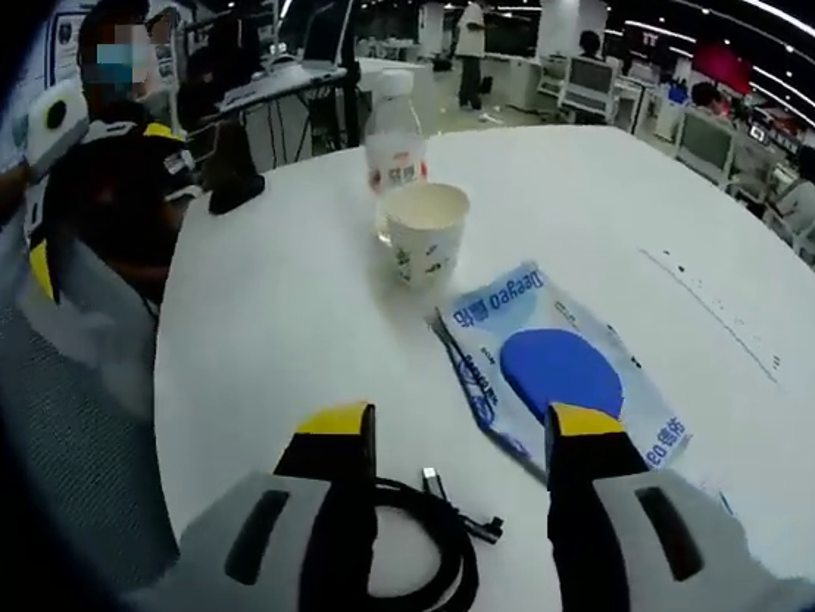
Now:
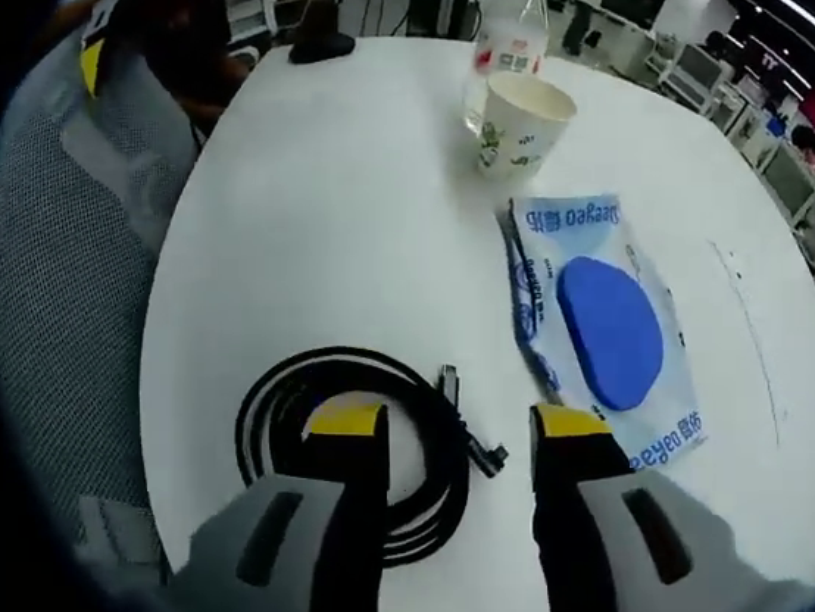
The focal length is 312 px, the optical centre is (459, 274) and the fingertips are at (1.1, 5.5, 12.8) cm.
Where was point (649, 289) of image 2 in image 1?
[589, 334]
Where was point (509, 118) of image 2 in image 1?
[411, 237]
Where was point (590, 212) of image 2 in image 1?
[512, 288]
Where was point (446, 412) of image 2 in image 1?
[439, 506]
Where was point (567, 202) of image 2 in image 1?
[487, 289]
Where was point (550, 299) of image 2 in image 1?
[498, 381]
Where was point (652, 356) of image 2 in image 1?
[611, 391]
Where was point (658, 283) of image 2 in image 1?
[597, 324]
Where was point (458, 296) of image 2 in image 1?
[416, 408]
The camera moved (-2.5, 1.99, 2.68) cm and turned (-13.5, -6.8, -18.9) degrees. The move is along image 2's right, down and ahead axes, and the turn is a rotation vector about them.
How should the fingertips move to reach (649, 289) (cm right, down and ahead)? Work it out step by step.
Same point in image 1: (589, 334)
Lens distortion: too large to triangulate
Estimated depth ≈ 21.4 cm
Right of the camera ≈ 15.1 cm
Down from the camera ≈ 1.2 cm
From the fingertips = (right, down, depth) - fingertips = (15.1, 1.2, 21.4) - (1.1, 5.5, 12.8) = (14.0, -4.3, 8.6) cm
Between the fingers? no
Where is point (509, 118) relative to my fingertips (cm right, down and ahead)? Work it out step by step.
Same point in image 1: (411, 237)
Lens distortion: too large to triangulate
Estimated depth ≈ 19.4 cm
Right of the camera ≈ 3.5 cm
Down from the camera ≈ -10.7 cm
From the fingertips = (right, down, depth) - fingertips = (3.5, -10.7, 19.4) - (1.1, 5.5, 12.8) = (2.4, -16.2, 6.6) cm
Between the fingers? no
